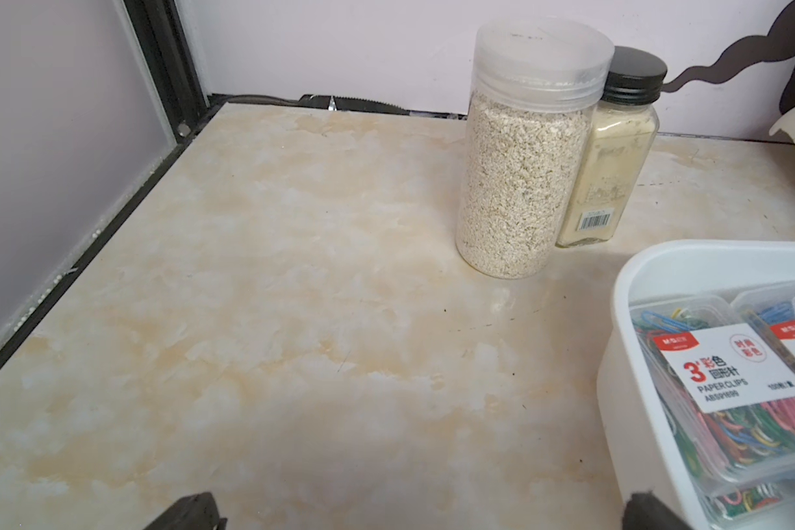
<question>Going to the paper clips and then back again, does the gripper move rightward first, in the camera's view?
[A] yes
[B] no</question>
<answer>A</answer>
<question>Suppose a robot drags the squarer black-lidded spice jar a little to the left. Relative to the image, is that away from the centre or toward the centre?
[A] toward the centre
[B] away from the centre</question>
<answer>A</answer>
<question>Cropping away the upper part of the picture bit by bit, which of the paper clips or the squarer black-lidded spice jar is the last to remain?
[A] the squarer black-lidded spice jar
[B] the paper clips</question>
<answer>B</answer>
